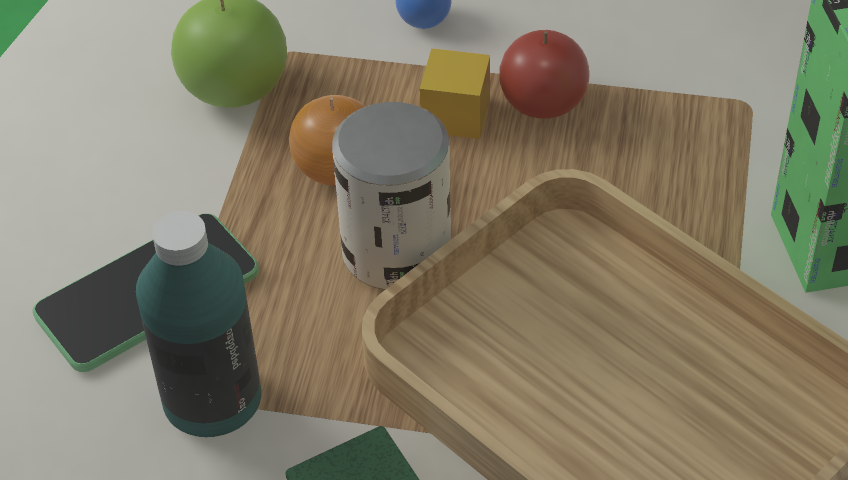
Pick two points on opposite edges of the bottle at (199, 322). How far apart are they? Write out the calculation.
Physical span ~ 6.2 cm
Endpoints: (145, 334), (248, 313)
Apparent span = sqrt((248 - 145)**2 + (334 - 313)**2) = 105 px
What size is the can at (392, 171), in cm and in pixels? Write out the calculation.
Physical span ~ 11.5 cm
Endpoints: (386, 102), (402, 276)
Apparent span = sqrt((402 - 386)**2 + (276 - 102)**2) = 175 px
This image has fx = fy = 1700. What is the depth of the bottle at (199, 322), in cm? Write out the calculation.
Depth = focal length * physical span / apparent span = 1700 * 6.2 / 105 = 100.4 cm
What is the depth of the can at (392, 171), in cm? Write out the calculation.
Depth = focal length * physical span / apparent span = 1700 * 11.5 / 175 = 111.7 cm
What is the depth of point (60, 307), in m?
1.118
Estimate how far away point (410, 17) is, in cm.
128.3
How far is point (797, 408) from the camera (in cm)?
105.5
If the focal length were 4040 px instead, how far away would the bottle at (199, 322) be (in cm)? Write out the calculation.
Depth = focal length * physical span / apparent span = 4040 * 6.2 / 105 = 238.6 cm
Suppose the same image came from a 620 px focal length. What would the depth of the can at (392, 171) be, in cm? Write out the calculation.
Depth = focal length * physical span / apparent span = 620 * 11.5 / 175 = 40.7 cm
